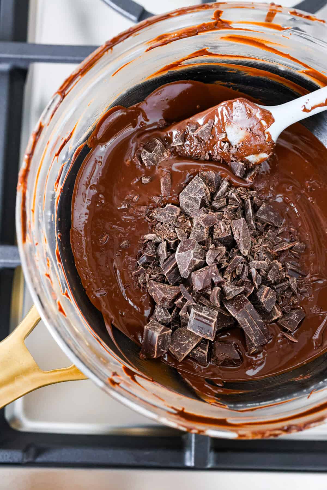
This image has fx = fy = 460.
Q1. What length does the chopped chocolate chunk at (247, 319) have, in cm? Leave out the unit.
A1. 3

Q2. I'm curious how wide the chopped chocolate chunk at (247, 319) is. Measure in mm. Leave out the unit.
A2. 13

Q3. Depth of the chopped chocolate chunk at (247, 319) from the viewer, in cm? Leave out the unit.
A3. 27

